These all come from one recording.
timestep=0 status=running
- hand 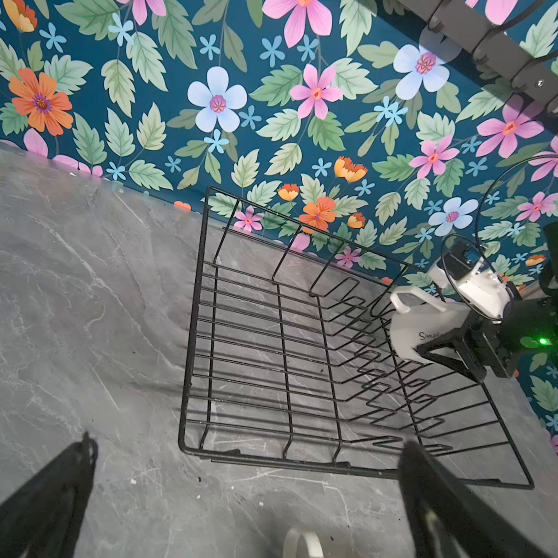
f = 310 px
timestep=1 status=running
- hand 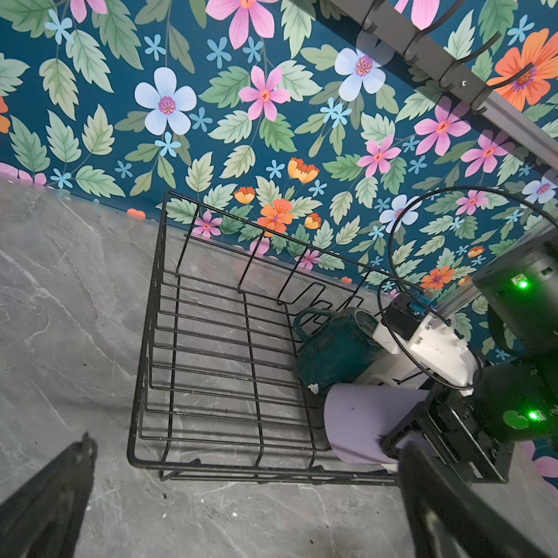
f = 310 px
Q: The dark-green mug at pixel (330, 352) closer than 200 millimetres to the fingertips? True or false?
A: False
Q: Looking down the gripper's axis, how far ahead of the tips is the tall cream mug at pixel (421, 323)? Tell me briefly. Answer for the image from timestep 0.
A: Around 303 millimetres forward.
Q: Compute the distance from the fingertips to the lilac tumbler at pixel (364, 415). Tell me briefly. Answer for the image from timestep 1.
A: roughly 289 millimetres
